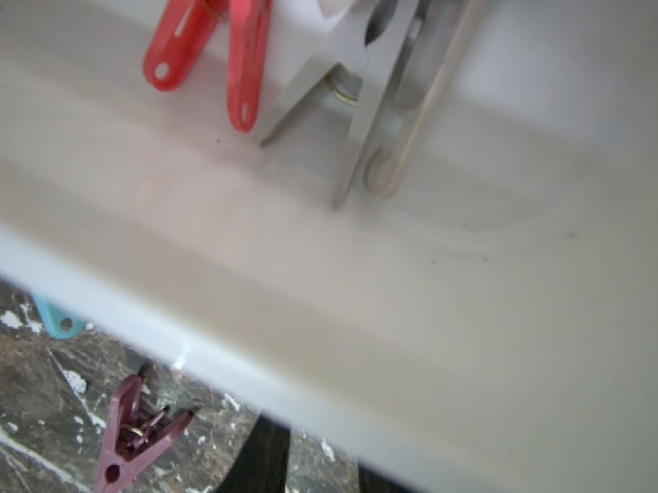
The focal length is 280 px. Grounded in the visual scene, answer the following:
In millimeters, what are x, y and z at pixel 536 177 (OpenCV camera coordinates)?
(56, -17, 76)

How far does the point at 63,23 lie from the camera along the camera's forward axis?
3.29 inches

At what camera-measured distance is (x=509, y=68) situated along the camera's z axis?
72 millimetres

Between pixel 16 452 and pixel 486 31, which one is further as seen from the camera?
pixel 16 452

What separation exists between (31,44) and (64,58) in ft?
0.04

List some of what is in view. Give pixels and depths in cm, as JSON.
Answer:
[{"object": "purple clothespin", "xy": [133, 430], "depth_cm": 11.4}]

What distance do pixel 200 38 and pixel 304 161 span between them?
0.140 feet

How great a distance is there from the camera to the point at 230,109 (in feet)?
0.24

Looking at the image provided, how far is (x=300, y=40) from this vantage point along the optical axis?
3.02 inches

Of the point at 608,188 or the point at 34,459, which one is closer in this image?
the point at 608,188

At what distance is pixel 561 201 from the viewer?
7.6cm

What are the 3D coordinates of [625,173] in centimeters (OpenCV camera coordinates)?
(7.3, -1.7, 7.0)

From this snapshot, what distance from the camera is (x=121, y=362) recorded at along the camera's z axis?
114mm

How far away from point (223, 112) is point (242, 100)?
0.01 metres

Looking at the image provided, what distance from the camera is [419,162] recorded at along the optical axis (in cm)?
7.9

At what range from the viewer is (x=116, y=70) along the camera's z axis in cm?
8.3

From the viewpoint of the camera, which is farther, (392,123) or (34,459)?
(34,459)
